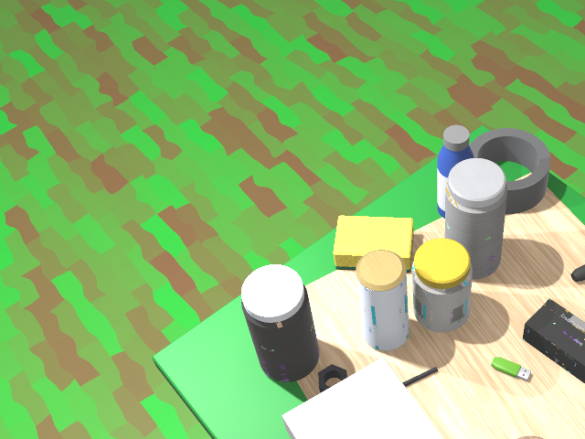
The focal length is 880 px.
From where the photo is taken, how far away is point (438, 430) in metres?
0.953

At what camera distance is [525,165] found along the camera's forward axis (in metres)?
1.162

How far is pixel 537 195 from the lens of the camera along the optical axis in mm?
1105

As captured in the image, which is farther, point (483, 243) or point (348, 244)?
point (348, 244)

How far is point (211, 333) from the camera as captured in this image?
41.97 inches

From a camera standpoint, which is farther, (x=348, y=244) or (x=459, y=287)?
(x=348, y=244)

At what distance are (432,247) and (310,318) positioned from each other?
0.515 ft

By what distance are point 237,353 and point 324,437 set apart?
0.563 feet

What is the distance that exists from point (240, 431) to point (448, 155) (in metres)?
0.398

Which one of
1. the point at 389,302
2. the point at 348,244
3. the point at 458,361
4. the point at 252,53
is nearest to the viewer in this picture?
the point at 389,302

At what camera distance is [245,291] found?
36.32 inches

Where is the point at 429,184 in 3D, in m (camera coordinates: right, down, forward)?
(0.180, -0.046, 1.166)

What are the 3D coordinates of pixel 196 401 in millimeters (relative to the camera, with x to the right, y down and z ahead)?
(-110, 208, 1012)

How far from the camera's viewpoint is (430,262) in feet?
3.152

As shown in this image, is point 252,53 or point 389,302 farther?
point 252,53

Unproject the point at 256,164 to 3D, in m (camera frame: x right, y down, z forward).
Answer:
(-0.088, -0.134, 2.143)

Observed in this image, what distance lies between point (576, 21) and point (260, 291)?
1.700 meters

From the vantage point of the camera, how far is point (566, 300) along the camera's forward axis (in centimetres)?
103.2

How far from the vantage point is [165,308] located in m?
1.915

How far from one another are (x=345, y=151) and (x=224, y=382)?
46.57 inches

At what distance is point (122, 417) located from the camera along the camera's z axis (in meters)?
1.766

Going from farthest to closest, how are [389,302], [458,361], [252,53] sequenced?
1. [252,53]
2. [458,361]
3. [389,302]

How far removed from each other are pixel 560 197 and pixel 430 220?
0.554 ft
